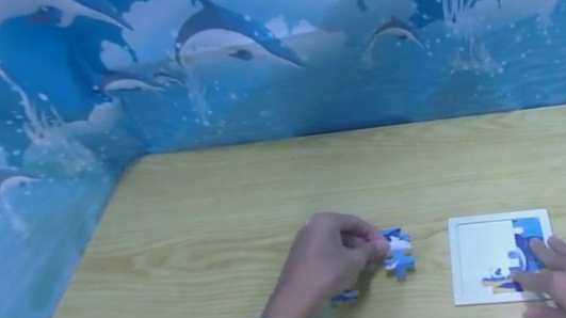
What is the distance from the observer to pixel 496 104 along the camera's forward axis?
0.608 metres

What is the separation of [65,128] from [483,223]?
507 millimetres

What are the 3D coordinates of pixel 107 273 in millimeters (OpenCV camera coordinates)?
(-203, 153, 689)

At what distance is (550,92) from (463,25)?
0.172 m

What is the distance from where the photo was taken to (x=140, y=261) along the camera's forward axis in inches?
27.01

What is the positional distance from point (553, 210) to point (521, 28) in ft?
0.758

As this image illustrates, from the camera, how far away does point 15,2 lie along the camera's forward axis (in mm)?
621

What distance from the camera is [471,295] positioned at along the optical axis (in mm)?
481

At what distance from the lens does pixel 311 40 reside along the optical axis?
1.866ft

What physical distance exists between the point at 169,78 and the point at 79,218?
0.226 metres

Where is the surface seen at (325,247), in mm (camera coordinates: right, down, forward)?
(40, 89, 470)

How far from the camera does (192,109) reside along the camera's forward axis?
2.376ft

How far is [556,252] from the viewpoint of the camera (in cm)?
45.3

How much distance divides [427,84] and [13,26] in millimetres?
463

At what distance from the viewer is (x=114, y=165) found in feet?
2.613

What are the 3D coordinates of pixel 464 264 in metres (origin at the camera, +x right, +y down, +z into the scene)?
(0.187, 0.123, 0.503)

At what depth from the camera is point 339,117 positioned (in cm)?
70.1
